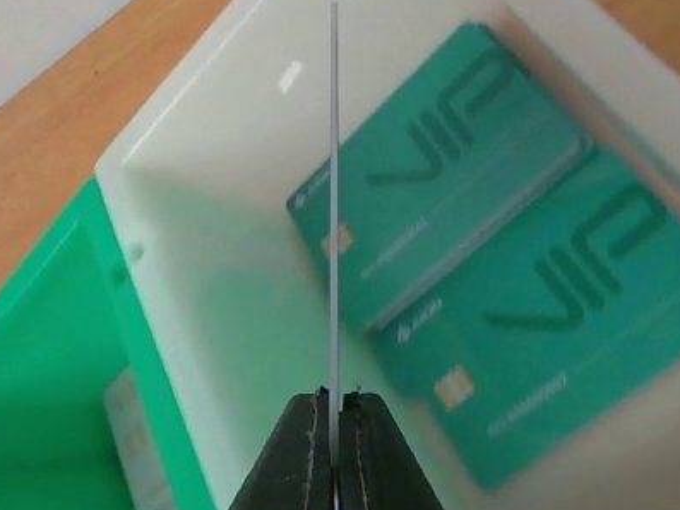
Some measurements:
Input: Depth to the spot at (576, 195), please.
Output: About 179 mm.
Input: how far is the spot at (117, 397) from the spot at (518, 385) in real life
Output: The distance is about 160 mm.
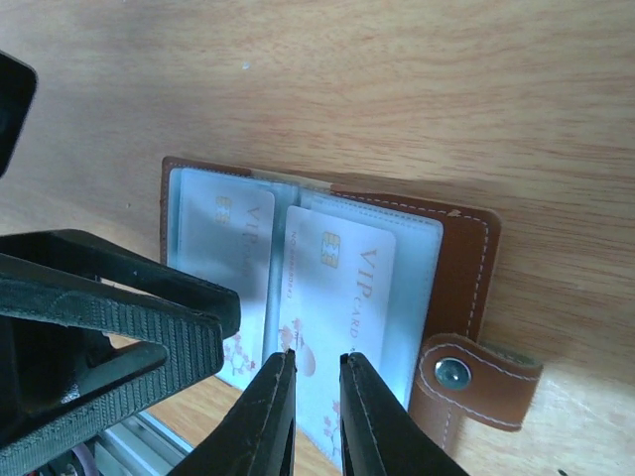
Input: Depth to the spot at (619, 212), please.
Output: About 100 mm.
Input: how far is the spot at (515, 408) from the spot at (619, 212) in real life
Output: The distance is about 59 mm.
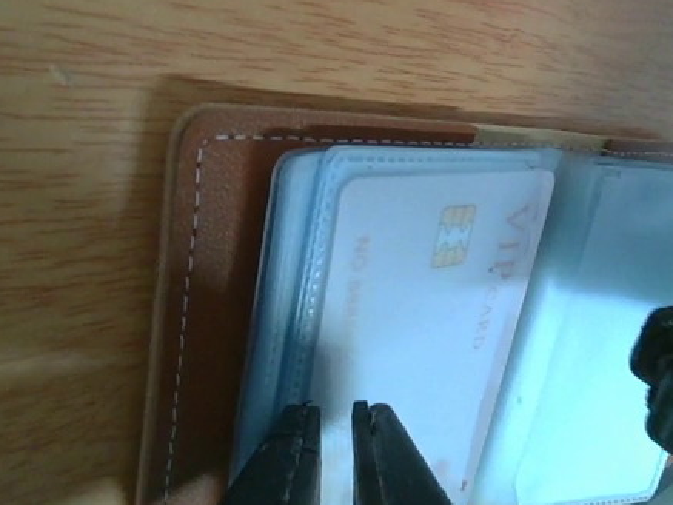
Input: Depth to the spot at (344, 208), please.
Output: About 84 mm.
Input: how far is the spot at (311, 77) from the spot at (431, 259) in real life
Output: The distance is about 35 mm.
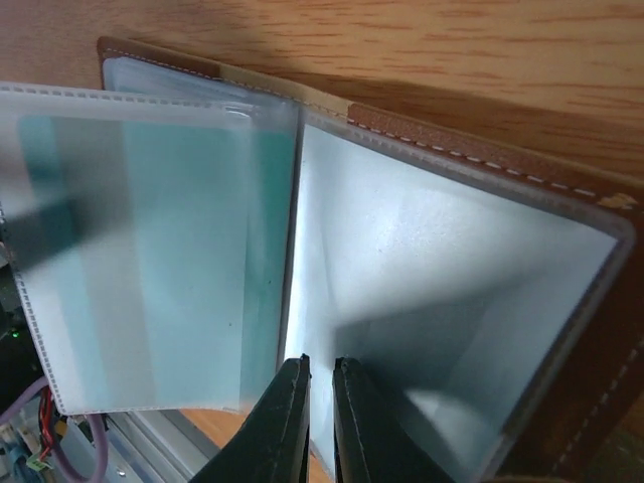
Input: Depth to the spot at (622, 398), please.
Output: About 61 mm.
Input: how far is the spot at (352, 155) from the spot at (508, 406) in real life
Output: The distance is about 55 mm.
